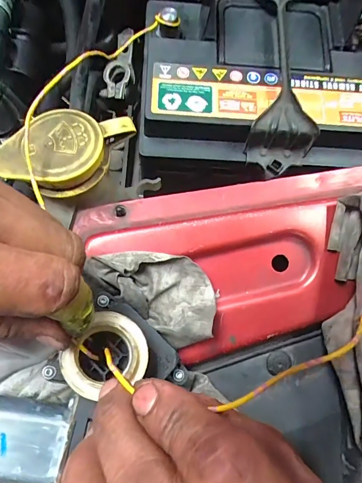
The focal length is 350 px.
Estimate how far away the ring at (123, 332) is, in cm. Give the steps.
Edges: (135, 324), (77, 394)
Actual size ≈ 4.6 cm
Size in pixels = sqrt((135 - 77)^2 + (394 - 324)^2) = 91 px
Distance from the camera = focal length * actual size / size in pixels = 350 * 4.6 / 91 = 17.7 cm
